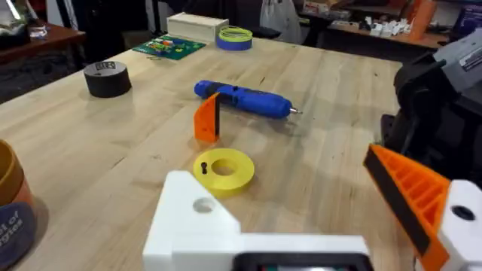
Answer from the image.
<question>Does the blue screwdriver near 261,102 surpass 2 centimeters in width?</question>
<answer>Yes</answer>
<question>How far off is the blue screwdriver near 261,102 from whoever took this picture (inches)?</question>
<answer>About 20.7 inches</answer>
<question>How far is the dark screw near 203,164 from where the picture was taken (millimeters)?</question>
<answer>About 383 millimeters</answer>
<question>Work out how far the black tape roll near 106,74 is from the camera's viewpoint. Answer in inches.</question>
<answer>About 22.5 inches</answer>
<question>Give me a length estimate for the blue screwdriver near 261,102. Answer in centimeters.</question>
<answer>About 22.6 centimeters</answer>
